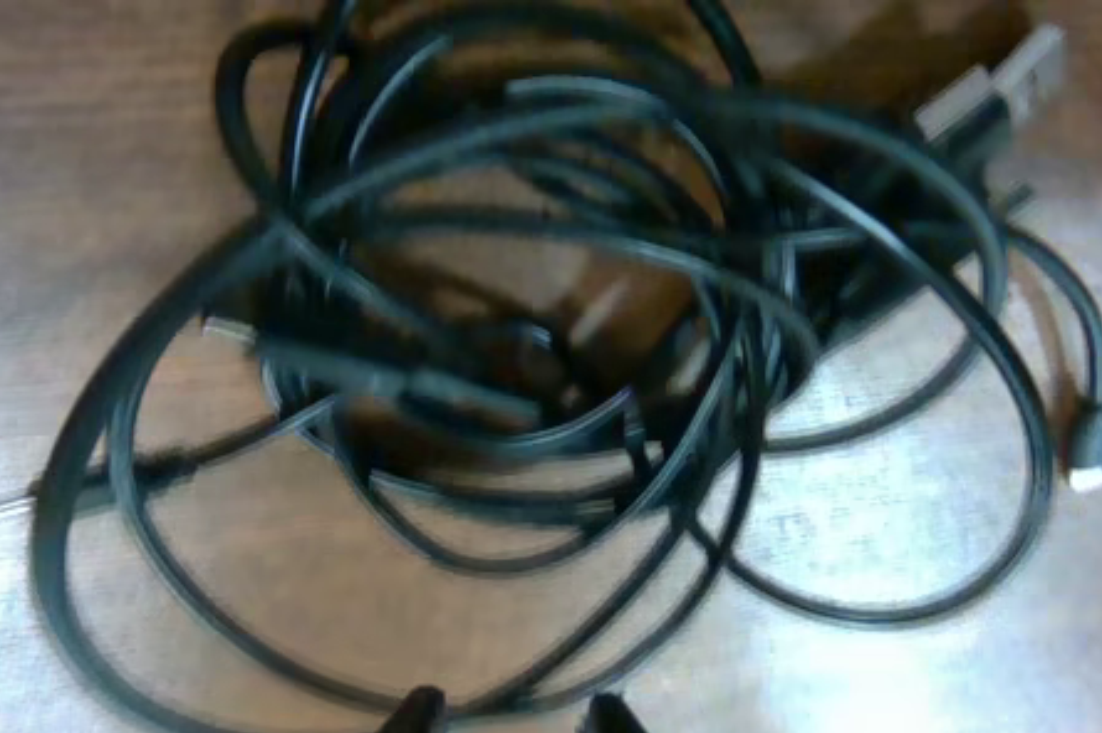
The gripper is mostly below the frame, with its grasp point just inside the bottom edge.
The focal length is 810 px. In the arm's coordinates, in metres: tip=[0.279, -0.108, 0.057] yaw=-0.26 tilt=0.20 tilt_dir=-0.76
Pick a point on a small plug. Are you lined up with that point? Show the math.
Small plug: at (1090, 444)
Spot straight below the gripper: (470, 446)
Error right in the picture ~ 0.140 m
Error up in the picture ~ -0.014 m
Picture right, in the arm's axes = (cos(yaw), sin(yaw)) = (cos(-0.26), sin(-0.26)) = (0.966, -0.257)
Picture up, in the arm's axes = (-sin(yaw), cos(yaw)) = (0.257, 0.966)
Move = error right * picture right + error up * picture up = 0.140 * (0.966, -0.257) + (-0.014) * (0.257, 0.966) = (0.132, -0.050) m
Target = tip + move = (0.279, -0.108) + (0.132, -0.050) = (0.411, -0.158) m
Distance to move = sqrt(0.132**2 + (-0.050)**2) = 0.141 m
Lined up (within 0.02 m)? 0.141 >= 0.02, so no
